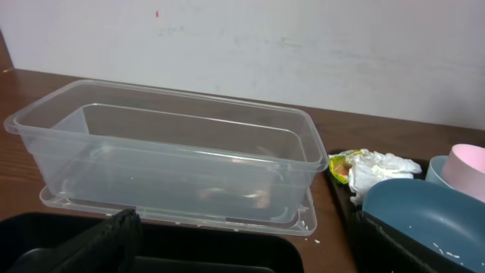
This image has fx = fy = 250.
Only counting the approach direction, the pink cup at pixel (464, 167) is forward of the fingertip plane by 19 centimetres.
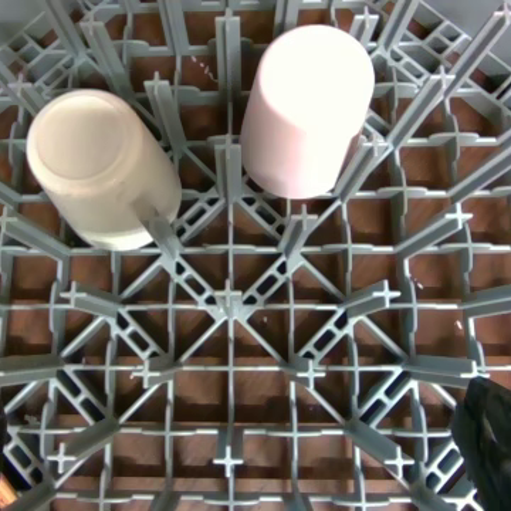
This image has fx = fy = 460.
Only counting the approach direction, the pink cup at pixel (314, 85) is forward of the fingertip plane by 17 centimetres.
